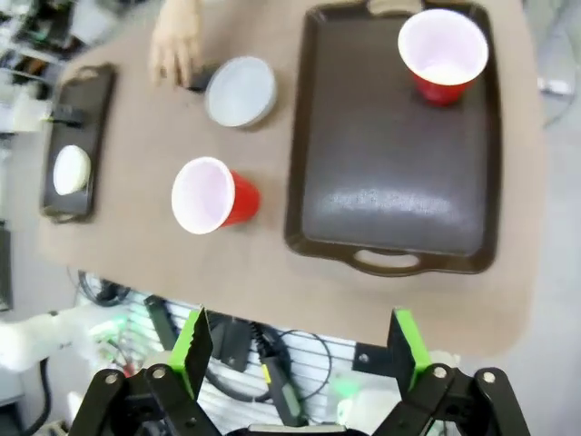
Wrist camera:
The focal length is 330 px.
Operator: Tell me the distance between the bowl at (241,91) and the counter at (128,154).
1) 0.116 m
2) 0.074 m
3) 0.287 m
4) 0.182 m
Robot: 3)
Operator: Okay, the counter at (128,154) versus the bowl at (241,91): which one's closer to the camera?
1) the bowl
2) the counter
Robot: 1)
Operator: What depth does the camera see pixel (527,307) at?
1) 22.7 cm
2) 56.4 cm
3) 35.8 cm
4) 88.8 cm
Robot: 3)
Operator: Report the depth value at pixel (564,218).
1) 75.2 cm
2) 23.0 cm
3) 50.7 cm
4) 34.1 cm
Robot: 1)
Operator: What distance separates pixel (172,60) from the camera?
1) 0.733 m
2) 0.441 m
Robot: 2)
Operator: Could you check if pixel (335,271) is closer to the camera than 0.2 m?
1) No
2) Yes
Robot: 1)
